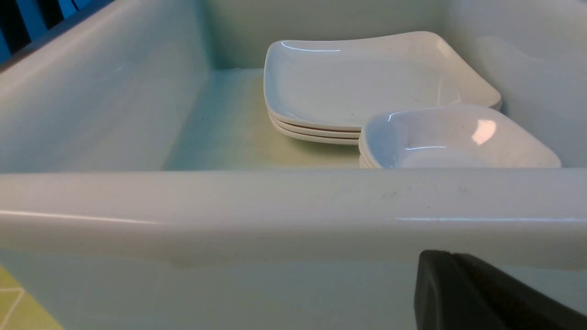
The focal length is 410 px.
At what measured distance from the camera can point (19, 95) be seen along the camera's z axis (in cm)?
22.3

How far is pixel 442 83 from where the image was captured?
47.5cm

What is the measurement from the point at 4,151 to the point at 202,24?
0.372 metres

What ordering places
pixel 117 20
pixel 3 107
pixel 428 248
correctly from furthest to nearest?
pixel 117 20 → pixel 3 107 → pixel 428 248

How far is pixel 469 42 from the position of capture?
0.487m

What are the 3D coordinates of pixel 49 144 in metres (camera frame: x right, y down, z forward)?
(-0.142, -0.015, 0.241)

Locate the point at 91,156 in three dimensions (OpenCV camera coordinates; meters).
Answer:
(-0.138, -0.009, 0.281)

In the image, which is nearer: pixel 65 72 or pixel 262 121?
pixel 65 72

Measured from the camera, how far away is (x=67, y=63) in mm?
265

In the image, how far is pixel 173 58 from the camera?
43.5 cm

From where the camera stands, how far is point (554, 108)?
32.6cm

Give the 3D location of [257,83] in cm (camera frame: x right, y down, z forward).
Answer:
(-5.0, -11.5, 55.1)

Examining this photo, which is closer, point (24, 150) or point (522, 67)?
point (24, 150)

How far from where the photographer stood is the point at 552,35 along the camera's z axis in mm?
335

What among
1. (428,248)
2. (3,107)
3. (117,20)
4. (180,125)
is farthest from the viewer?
(180,125)

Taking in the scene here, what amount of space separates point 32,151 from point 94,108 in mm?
70

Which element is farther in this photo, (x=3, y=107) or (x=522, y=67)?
(x=522, y=67)

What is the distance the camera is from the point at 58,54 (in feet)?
0.861

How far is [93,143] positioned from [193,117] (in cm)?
19.5

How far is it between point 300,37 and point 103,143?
34.7cm

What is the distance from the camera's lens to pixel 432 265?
10.4cm

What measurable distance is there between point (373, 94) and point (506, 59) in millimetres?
133

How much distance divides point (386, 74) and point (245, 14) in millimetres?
201
